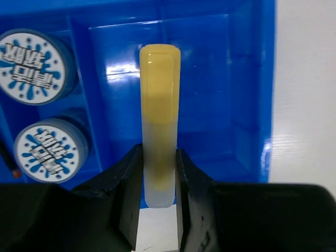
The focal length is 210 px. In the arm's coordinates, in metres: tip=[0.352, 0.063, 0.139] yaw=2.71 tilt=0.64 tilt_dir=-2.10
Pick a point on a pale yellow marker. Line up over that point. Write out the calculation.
Pale yellow marker: pixel (159, 120)
Where the gripper would land: (159, 151)
Gap right in the picture ≈ -0.001 m
Gap up in the picture ≈ 0.025 m
Picture right, in the arm's axes = (cos(yaw), sin(yaw)) = (cos(2.71), sin(2.71)) = (-0.908, 0.418)
Picture up, in the arm's axes = (-sin(yaw), cos(yaw)) = (-0.418, -0.908)
Move = gap right × picture right + gap up × picture up = -0.001 × (-0.908, 0.418) + 0.025 × (-0.418, -0.908) = (-0.010, -0.023) m
New position = tip + move = (0.352, 0.063) + (-0.010, -0.023) = (0.342, 0.040) m
Length of the move = √((-0.010)² + (-0.023)²) = 0.025 m
Lined up before the move (within 0.02 m)? 0.025 ≥ 0.02, so no
